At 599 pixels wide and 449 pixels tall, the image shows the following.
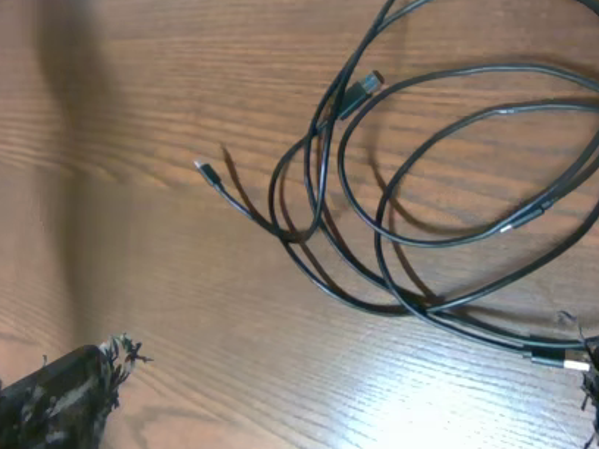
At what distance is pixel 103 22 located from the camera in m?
0.506

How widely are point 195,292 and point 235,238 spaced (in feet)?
0.203

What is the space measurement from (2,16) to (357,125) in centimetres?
52.4

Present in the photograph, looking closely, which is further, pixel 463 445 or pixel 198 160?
pixel 198 160

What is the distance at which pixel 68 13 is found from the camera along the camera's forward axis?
0.540m

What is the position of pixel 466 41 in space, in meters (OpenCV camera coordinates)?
(0.111, -0.121, 0.305)

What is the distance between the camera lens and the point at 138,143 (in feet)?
1.522

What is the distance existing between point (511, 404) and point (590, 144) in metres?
0.161

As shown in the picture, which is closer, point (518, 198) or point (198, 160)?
point (518, 198)

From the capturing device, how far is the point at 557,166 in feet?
0.892

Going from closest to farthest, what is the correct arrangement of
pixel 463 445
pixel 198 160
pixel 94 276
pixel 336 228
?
pixel 463 445
pixel 336 228
pixel 198 160
pixel 94 276

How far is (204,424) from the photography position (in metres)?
0.400

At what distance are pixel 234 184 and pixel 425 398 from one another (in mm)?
220

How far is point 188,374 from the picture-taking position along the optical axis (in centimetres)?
41.3

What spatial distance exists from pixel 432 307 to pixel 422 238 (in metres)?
0.046

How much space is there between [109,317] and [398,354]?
0.289m

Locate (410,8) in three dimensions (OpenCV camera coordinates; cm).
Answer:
(7.8, -15.3, 32.6)

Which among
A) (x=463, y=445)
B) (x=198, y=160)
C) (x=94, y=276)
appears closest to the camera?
(x=463, y=445)

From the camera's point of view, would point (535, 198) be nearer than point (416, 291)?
Yes

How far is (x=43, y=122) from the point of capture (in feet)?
1.798

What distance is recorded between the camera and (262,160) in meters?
0.387

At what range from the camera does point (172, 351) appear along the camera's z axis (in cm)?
42.4

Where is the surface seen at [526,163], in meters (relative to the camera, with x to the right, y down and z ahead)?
(0.140, -0.037, 0.281)
